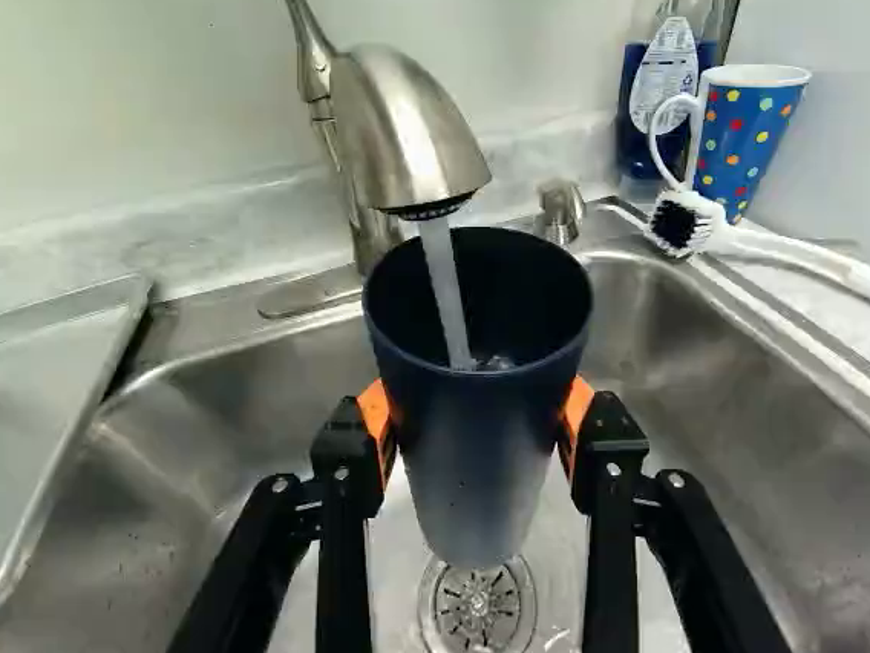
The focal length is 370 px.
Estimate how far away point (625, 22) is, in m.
0.40
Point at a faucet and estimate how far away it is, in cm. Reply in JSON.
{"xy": [403, 152], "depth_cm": 12.7}
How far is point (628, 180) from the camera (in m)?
0.47
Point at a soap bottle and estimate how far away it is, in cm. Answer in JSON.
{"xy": [671, 40], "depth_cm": 35.7}
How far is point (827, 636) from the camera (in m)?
0.26
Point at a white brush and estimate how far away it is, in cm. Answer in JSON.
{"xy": [690, 224], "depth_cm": 33.9}
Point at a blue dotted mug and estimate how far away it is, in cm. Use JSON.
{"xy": [743, 106], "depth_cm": 31.9}
